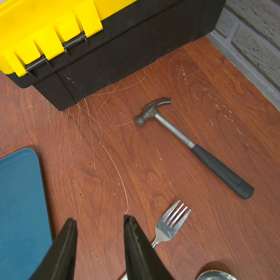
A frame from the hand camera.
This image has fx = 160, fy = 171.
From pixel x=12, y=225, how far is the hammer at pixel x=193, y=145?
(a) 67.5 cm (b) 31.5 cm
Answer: (b) 31.5 cm
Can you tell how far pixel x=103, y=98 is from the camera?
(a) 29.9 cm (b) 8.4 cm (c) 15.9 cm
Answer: (a) 29.9 cm
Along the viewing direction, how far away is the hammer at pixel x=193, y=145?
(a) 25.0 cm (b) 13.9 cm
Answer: (a) 25.0 cm
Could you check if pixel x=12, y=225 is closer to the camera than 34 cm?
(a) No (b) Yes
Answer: (b) Yes
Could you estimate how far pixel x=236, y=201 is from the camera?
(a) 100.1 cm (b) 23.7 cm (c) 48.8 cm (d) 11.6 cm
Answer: (b) 23.7 cm
